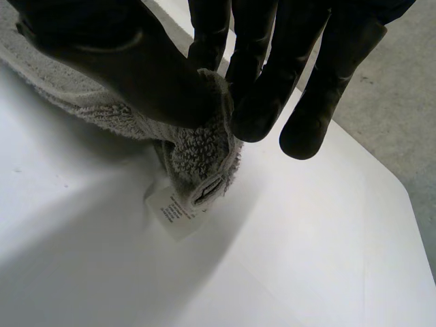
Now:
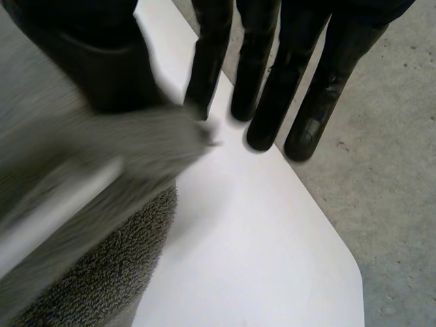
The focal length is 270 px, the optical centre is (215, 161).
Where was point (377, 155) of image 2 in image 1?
[400, 80]
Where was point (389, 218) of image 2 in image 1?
[422, 134]
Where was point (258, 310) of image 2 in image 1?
[329, 196]
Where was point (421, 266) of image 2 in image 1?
out of view
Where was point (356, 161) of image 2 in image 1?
[382, 91]
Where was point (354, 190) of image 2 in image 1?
[385, 117]
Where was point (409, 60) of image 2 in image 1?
out of view
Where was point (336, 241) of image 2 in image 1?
[378, 164]
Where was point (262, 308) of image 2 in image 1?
[332, 196]
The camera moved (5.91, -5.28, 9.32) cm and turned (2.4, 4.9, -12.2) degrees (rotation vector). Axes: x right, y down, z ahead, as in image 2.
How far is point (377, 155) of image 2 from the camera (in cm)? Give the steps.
Match in image 1: (400, 80)
Lens distortion: small
Corrected for the turn = (400, 80) rotated by (-2.4, -4.9, 12.2) degrees = (377, 132)
Disparity in y = 132 - 155 = -23 px
Pixels from centre = 132 - 161 = -29 px
Depth = (focal length × move down - pixels from centre × move ahead) / disparity = (270 × (-5.28) - (-29) × 9.32) / (-23) = (-1425.6 - (-270.28)) / (-23) = -1155.32 / (-23) = 50.2 cm
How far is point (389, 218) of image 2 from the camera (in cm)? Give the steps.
Match in image 1: (422, 134)
Lens distortion: small
Corrected for the turn = (422, 134) rotated by (-2.4, -4.9, 12.2) degrees = (387, 186)
Disparity in y = 186 - 218 = -32 px
Pixels from centre = 186 - 161 = 25 px
Depth = (focal length × move down - pixels from centre × move ahead) / disparity = (270 × (-5.28) - 25 × 9.32) / (-32) = (-1425.6 - 233) / (-32) = -1658.6 / (-32) = 51.8 cm
